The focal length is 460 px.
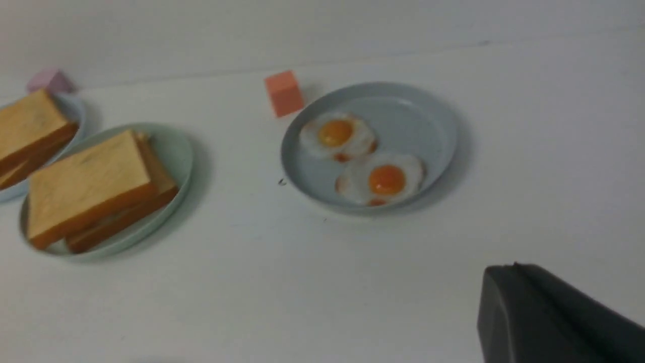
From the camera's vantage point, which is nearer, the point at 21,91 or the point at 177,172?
the point at 177,172

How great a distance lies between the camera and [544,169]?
17.69 inches

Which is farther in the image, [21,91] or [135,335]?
[21,91]

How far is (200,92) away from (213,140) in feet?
0.37

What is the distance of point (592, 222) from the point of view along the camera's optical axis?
40.0 centimetres

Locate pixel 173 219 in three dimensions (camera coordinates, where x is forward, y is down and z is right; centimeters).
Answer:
(47.9, 3.1, -16.5)

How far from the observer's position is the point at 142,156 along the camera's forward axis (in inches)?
19.65

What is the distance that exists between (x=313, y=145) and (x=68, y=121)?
1.038 feet

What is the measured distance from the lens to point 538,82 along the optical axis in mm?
539

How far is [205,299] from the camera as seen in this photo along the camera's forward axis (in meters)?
0.40

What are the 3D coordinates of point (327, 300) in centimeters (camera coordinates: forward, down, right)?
(38.5, 9.3, -0.4)

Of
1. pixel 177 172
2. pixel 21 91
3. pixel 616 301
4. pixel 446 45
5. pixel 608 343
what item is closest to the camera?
pixel 608 343

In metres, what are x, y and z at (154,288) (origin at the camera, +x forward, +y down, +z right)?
(0.420, 0.090, -0.162)

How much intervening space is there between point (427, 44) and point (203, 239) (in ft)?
1.18

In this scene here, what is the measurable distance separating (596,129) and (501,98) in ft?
0.35

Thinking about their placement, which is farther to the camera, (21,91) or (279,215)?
(21,91)

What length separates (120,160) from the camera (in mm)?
490

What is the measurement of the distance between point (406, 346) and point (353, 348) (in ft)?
0.13

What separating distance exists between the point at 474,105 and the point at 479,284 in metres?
0.24

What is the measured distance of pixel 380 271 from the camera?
0.40 m

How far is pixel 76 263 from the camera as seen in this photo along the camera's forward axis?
0.45m

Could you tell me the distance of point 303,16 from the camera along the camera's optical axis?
556mm

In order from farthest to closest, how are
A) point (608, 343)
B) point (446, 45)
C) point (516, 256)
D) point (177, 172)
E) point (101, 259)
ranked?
point (446, 45) > point (177, 172) > point (101, 259) > point (516, 256) > point (608, 343)
